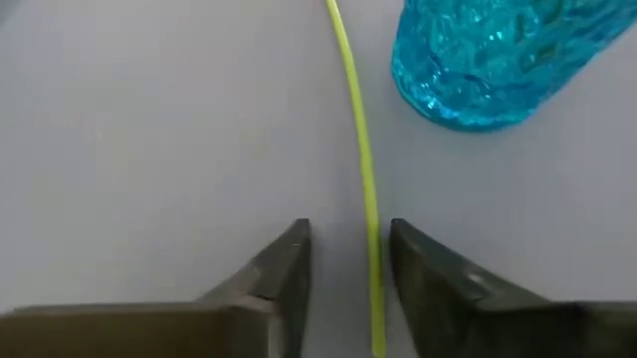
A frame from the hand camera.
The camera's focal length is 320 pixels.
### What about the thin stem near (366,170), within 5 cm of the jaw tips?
Yes

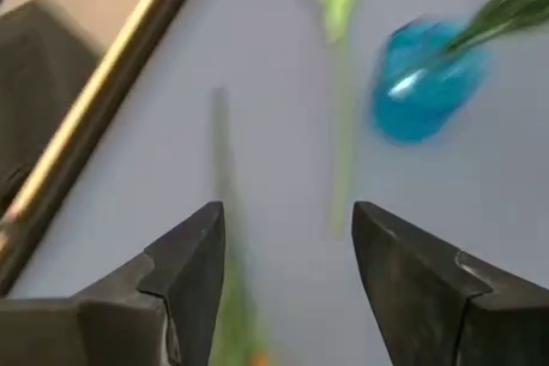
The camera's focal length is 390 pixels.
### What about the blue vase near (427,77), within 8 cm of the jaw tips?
No

